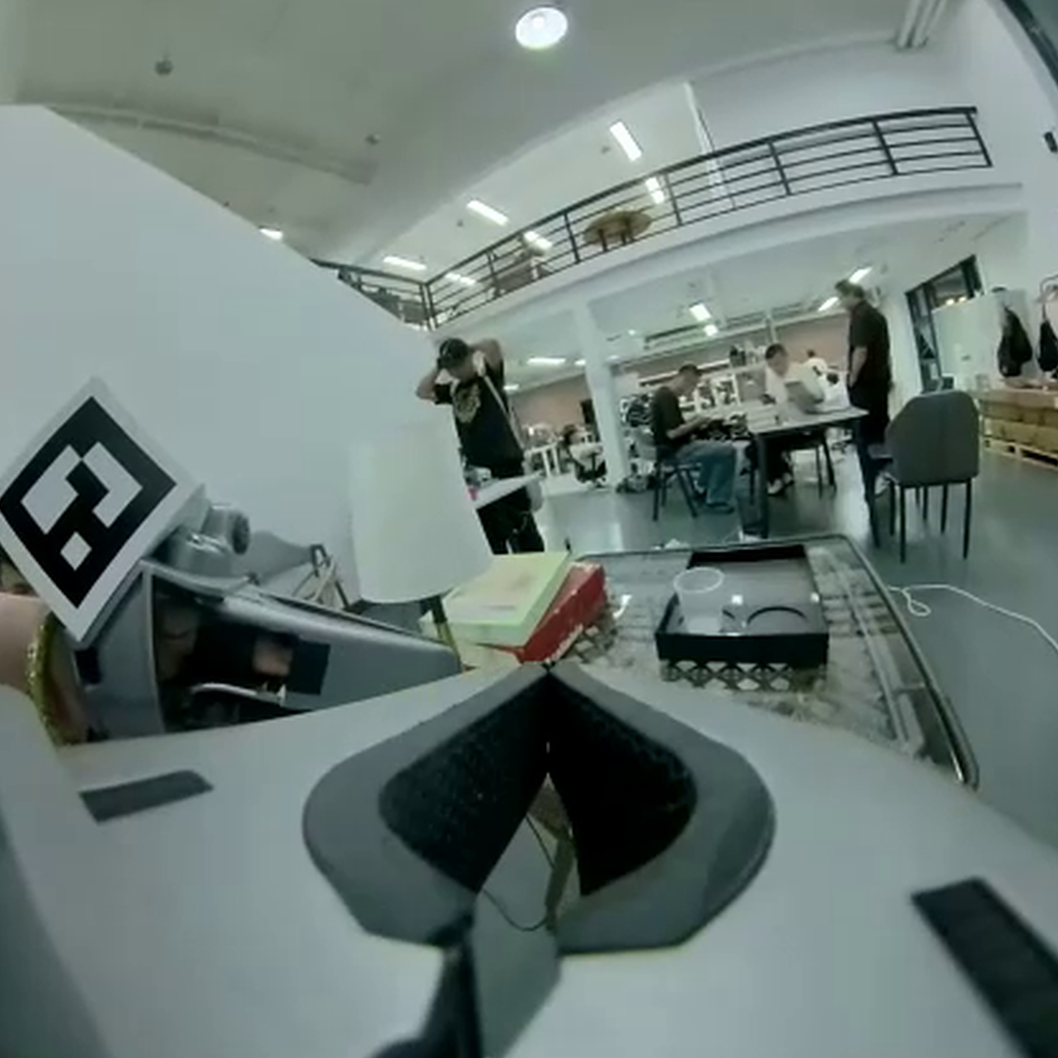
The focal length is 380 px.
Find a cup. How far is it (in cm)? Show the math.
Position in the image: (700, 588)
Edges: (699, 568), (699, 632)
Size in pixels = 632 - 568 = 64 px
True size: about 8.8 cm
Distance = focal length * true size / size in pixels = 380 * 8.8 / 64 = 52.3 cm
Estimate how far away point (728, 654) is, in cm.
44.2
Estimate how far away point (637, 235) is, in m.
4.375
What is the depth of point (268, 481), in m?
2.055
